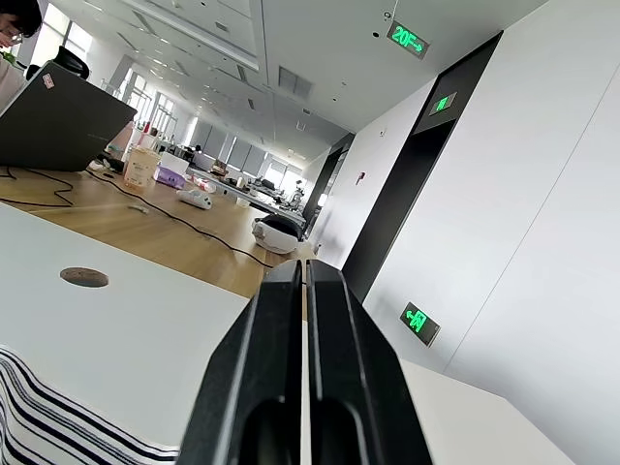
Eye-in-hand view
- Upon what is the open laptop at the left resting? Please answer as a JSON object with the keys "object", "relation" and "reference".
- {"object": "laptop", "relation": "on", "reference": "brown desk"}
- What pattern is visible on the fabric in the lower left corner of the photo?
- Dark stripes on white
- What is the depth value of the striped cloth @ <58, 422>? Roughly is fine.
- 0.18m.
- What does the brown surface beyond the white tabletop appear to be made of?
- It appears to be made of wood or a wood-look laminate.
